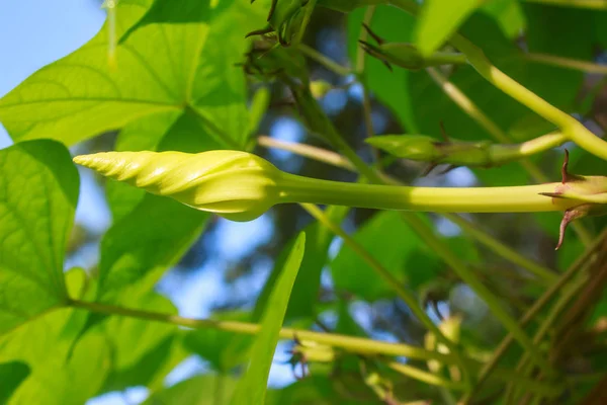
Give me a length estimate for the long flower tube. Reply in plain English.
Probably 11.9 centimeters.
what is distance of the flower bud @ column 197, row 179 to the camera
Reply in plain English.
About 20.6 centimeters from the camera.
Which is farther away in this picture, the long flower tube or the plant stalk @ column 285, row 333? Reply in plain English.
The plant stalk is deeper.
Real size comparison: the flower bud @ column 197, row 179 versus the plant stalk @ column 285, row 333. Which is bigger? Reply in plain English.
The plant stalk wins.
